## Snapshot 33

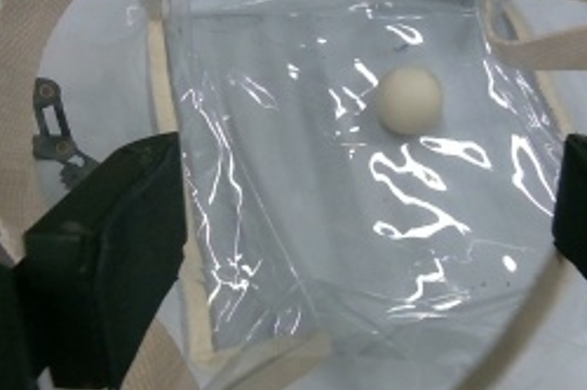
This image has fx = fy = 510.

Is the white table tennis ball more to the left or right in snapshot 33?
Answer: right
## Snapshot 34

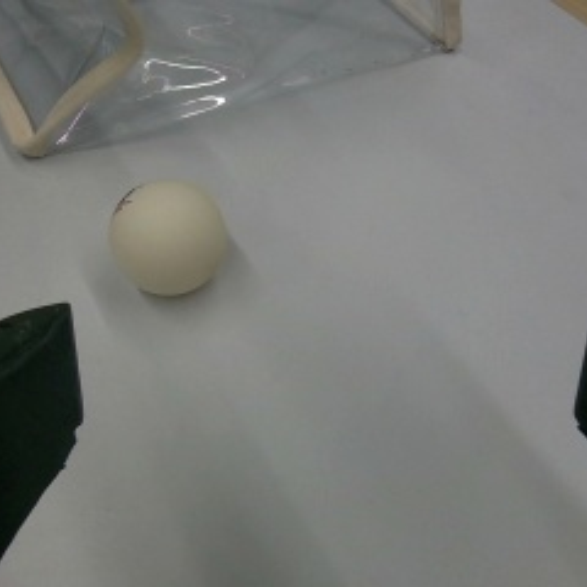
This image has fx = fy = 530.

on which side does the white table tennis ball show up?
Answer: left
